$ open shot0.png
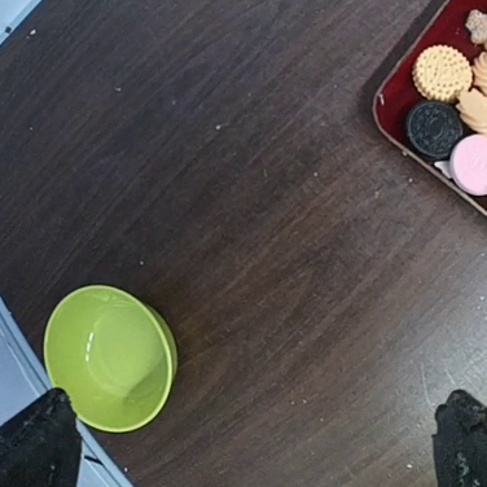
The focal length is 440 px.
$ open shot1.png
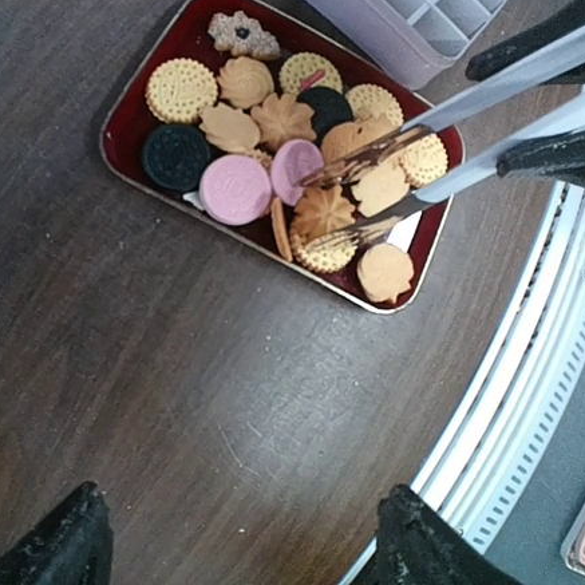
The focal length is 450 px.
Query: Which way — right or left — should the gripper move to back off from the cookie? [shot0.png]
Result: Left.
